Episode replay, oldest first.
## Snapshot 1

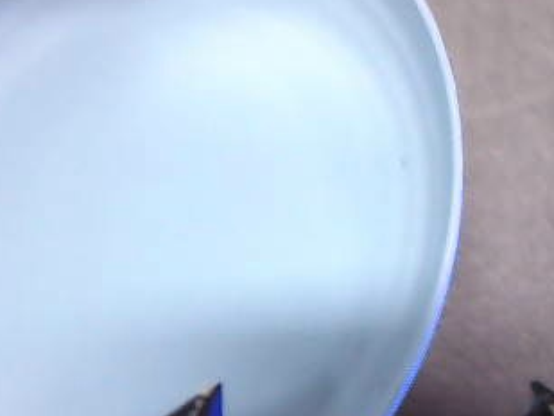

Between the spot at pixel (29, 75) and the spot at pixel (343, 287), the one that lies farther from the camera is the spot at pixel (29, 75).
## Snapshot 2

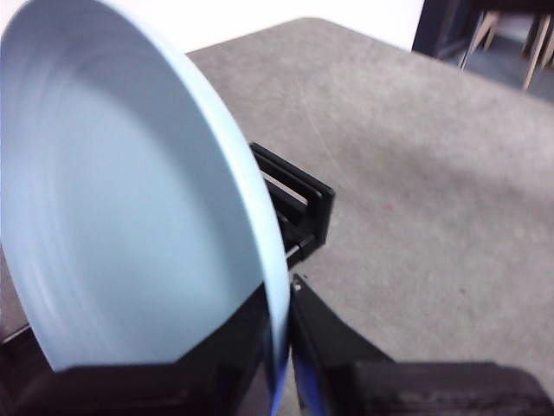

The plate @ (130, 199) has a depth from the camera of 17.1 cm.
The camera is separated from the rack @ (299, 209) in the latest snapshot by 41.1 cm.
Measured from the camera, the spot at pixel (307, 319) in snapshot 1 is 20.1 cm away.
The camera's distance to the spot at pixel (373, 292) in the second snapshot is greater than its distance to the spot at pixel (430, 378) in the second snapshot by 34.9 cm.
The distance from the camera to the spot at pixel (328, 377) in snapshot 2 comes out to 7.1 cm.
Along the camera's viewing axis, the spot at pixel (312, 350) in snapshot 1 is 19.6 cm out.
